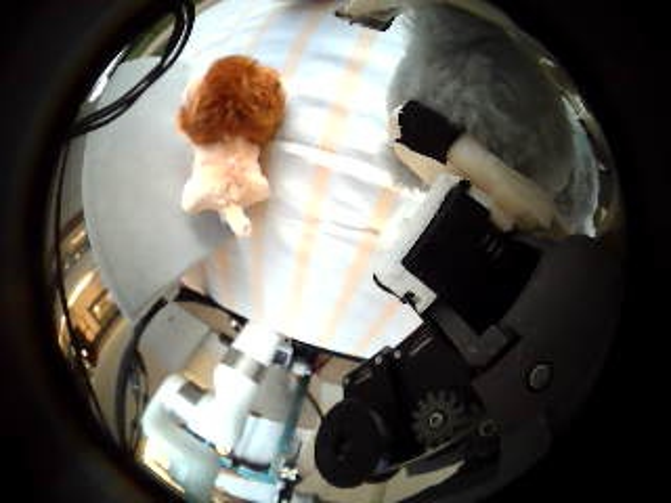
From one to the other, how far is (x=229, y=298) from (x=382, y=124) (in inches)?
14.15

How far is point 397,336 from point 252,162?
0.304 meters

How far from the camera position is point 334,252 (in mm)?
181

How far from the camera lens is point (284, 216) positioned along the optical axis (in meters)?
0.172

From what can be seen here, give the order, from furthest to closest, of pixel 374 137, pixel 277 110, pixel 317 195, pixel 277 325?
1. pixel 277 325
2. pixel 317 195
3. pixel 374 137
4. pixel 277 110

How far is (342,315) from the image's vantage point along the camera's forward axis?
22.8 cm

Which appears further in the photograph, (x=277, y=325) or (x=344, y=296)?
(x=277, y=325)

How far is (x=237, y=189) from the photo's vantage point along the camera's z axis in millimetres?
112

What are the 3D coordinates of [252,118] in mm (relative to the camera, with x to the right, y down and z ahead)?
(-62, -97, 91)

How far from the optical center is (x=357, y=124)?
0.119 meters

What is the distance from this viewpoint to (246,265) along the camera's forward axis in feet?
0.712

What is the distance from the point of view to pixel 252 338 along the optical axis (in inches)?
11.42

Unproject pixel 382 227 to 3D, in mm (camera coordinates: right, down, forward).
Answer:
(49, -20, 158)

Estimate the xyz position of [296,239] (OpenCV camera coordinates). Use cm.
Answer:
(-4.3, -0.8, 18.2)

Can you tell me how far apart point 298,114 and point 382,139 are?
0.267 feet

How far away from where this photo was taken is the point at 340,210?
0.158 metres

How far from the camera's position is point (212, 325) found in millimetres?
2294

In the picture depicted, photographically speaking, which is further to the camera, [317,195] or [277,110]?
[317,195]

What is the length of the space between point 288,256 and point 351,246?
8.0 cm

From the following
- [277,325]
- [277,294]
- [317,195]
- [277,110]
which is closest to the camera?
[277,110]

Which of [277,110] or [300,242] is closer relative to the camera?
[277,110]

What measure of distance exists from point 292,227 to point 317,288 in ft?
0.290

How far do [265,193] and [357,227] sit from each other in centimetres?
9.9
